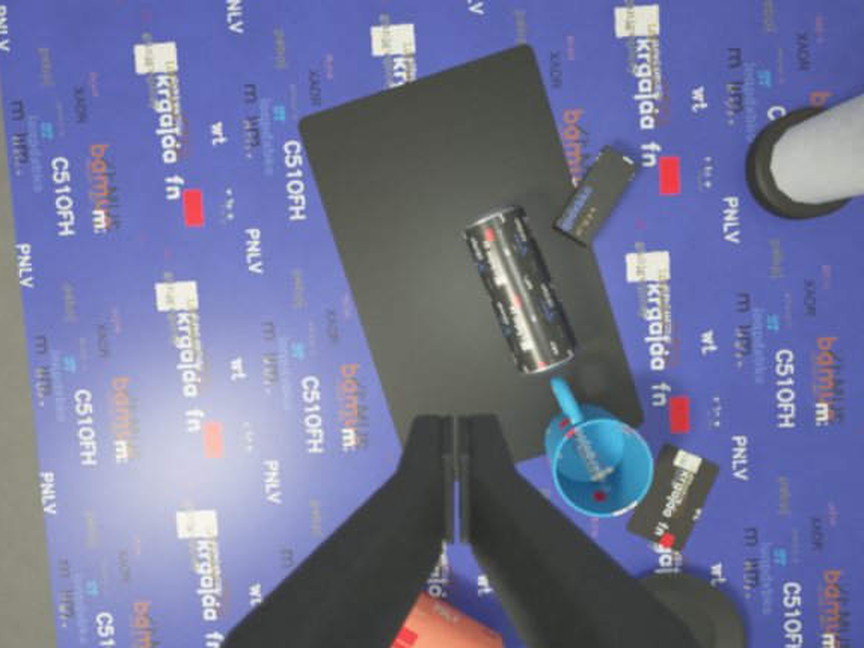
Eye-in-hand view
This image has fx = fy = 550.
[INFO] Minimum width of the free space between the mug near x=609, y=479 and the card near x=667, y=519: 3cm
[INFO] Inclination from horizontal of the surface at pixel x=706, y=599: 24°
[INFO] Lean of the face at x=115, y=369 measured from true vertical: 90°
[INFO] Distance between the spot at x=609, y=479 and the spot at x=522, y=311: 17cm
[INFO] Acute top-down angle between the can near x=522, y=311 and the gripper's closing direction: 68°
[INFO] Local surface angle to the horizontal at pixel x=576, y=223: 0°
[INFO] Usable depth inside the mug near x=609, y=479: 6cm
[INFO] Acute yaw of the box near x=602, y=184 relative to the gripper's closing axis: 57°
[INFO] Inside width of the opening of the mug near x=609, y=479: 7cm
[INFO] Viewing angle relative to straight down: 6°
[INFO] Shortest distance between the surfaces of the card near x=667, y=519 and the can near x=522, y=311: 12cm
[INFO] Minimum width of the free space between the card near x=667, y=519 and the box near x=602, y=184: 19cm
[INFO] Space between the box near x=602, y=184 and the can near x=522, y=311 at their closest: 2cm
